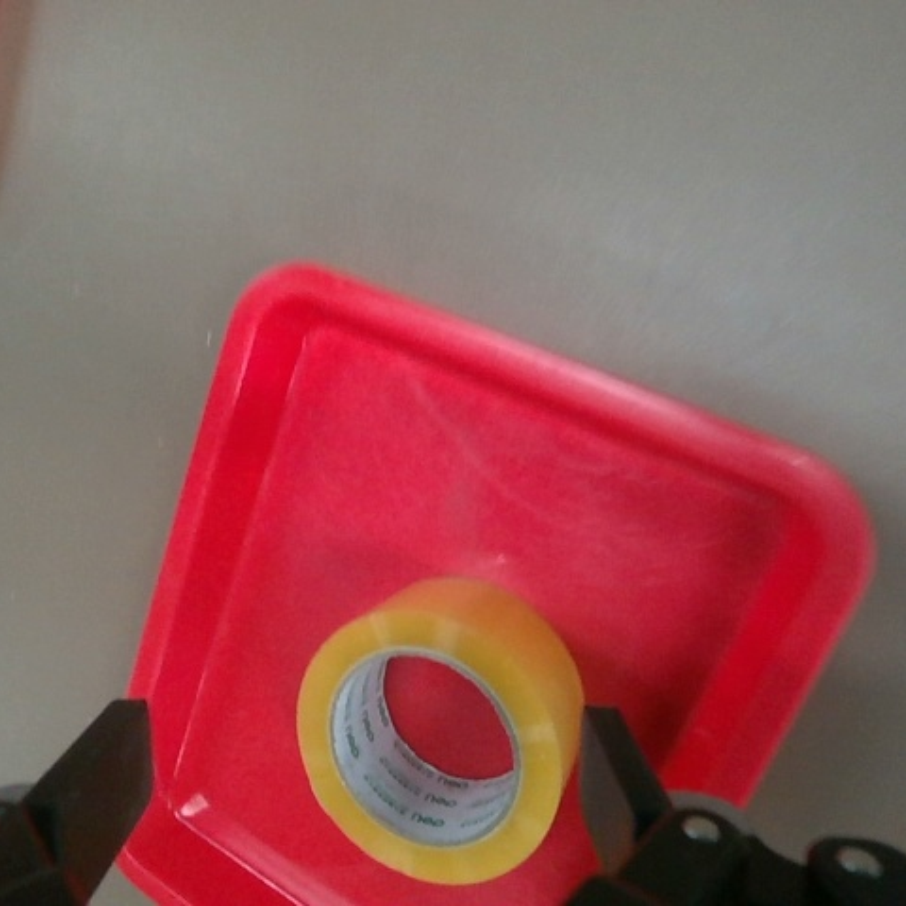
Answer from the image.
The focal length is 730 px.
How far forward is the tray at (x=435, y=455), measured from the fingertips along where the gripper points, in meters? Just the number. 0.164
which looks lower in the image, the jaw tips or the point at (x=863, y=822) the point at (x=863, y=822)
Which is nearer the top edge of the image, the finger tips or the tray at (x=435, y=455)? the tray at (x=435, y=455)
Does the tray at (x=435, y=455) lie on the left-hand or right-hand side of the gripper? right
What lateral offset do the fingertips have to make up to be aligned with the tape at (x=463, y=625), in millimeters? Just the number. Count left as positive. -28
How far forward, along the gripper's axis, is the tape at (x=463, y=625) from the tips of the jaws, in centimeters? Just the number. 11.2
